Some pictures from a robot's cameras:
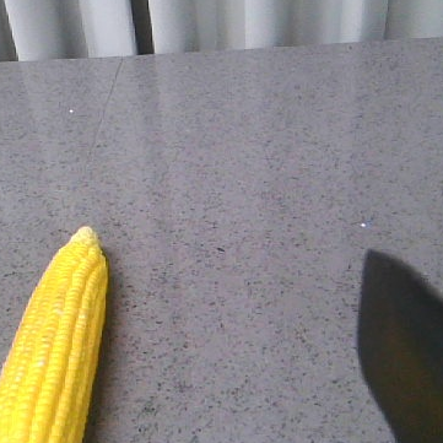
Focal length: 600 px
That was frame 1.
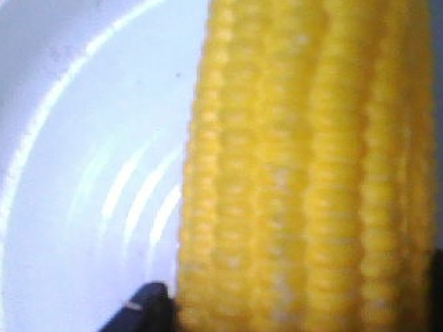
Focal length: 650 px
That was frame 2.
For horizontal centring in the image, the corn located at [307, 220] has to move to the left.
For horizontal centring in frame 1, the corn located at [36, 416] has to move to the right.
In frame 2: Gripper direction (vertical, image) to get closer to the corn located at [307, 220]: up.
